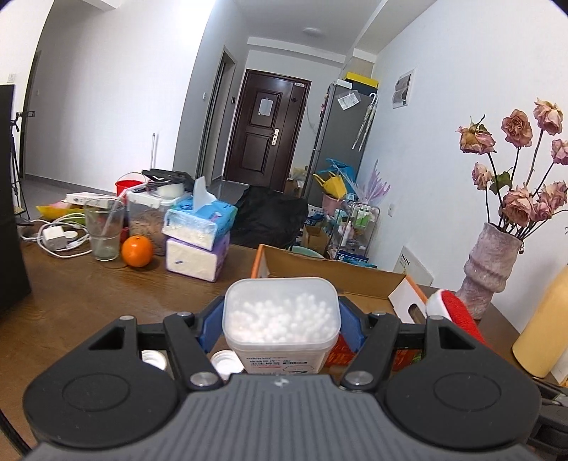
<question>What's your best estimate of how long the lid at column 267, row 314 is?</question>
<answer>Judging from the image, the lid at column 267, row 314 is about 0.054 m long.</answer>
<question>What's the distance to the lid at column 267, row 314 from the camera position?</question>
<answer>Along the camera's viewing axis, the lid at column 267, row 314 is 0.119 m out.</answer>
